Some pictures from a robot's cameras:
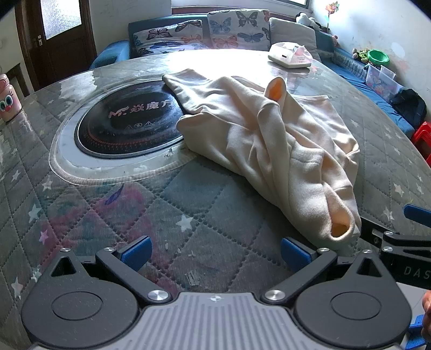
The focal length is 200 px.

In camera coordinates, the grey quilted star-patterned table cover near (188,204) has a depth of 18.8cm.
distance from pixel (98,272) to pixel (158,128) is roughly 22.1cm
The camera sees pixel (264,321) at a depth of 4.8cm.
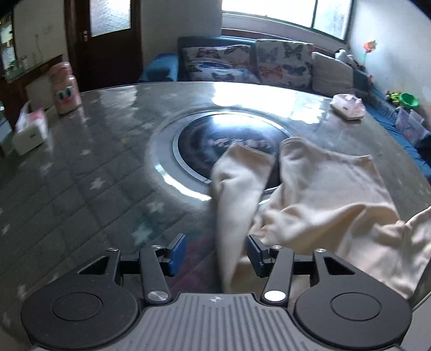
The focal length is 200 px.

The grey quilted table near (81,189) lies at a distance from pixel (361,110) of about 76.9cm.
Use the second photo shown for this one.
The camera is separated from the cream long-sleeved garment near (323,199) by 26.3cm.
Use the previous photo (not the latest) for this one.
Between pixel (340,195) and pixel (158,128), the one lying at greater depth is pixel (158,128).
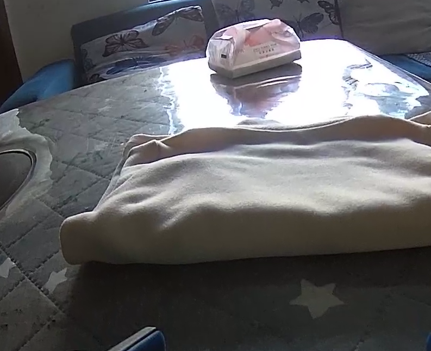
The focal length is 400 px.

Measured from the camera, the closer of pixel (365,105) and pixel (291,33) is pixel (365,105).
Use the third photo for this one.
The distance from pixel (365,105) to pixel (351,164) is 17.0cm.
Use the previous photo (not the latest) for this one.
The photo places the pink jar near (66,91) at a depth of 38.3cm.
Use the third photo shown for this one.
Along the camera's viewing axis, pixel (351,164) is 25.9cm out.
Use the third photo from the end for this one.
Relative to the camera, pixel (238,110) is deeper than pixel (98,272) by 16.6cm.
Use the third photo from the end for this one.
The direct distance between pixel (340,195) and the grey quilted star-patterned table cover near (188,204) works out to 14.0cm.
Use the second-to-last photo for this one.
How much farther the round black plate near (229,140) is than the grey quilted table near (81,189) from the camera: 10.3cm.
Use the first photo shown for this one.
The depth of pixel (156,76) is 37.8cm.
